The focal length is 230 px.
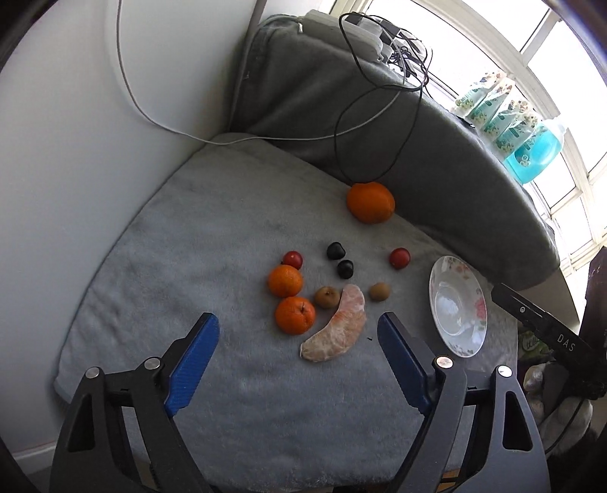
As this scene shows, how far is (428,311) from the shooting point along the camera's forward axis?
1.016ft

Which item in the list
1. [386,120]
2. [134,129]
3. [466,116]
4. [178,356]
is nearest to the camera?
[178,356]

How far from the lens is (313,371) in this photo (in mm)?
224

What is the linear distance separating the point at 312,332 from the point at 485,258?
0.43 metres

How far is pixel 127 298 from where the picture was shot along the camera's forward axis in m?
0.20

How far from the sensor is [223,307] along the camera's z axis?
0.753ft

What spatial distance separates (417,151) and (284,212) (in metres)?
0.23

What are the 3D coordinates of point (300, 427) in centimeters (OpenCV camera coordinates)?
(0.1, 18.2, 18.8)

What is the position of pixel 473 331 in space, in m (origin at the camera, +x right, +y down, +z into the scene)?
(0.306, 0.142, 0.306)

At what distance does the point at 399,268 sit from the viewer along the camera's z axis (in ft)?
1.05

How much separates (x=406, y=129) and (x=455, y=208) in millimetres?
177

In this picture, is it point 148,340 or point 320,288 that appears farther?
point 320,288

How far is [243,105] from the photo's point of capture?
12.78 inches

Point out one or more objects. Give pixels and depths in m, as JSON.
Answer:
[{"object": "soft grey fleece blanket", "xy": [159, 266], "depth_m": 0.226}, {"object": "small orange mandarins", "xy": [285, 281], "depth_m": 0.239}, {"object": "peeled pale-orange citrus segment", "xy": [336, 330], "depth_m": 0.237}]

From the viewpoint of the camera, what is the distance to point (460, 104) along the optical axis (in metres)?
0.43

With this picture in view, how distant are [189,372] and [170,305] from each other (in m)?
0.17

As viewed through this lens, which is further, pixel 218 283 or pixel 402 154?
pixel 402 154

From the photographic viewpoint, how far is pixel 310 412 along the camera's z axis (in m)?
0.20
